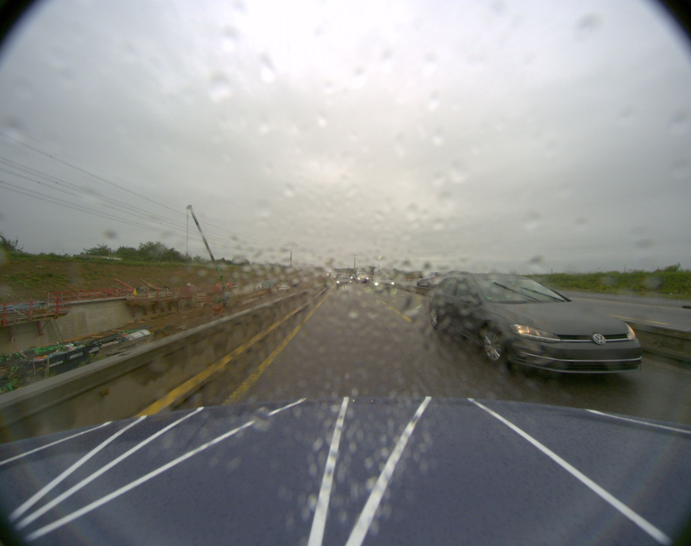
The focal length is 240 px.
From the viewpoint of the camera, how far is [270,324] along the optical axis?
655 centimetres

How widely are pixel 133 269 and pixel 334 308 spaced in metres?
52.6

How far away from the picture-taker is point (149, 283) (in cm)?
4452

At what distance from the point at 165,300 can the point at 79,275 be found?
11379 millimetres

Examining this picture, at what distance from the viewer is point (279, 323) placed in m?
7.38

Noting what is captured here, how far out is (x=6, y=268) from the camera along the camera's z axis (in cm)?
2949

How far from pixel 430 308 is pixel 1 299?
42030 millimetres

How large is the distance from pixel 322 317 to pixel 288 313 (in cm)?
165

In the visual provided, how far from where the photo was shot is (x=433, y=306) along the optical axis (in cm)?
633

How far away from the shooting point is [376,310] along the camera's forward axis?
10801 mm

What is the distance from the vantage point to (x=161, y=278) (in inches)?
1963

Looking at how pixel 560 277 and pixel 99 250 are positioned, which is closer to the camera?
pixel 560 277

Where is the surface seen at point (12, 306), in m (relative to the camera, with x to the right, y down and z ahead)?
(-29.63, 2.75, 21.48)

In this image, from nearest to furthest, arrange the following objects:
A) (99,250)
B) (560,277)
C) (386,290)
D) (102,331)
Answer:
(386,290) < (560,277) < (102,331) < (99,250)

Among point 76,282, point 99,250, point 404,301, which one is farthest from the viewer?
point 99,250

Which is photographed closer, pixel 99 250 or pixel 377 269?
pixel 377 269

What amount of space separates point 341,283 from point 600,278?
900 inches

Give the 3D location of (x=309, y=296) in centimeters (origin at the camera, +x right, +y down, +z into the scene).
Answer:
(-208, 113, 1334)

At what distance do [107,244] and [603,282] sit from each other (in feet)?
363

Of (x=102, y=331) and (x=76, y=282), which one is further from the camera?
(x=76, y=282)

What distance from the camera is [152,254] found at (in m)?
65.5

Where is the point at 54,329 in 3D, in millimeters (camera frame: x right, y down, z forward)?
(-31805, 5853, 26408)

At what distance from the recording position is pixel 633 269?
70.1 feet
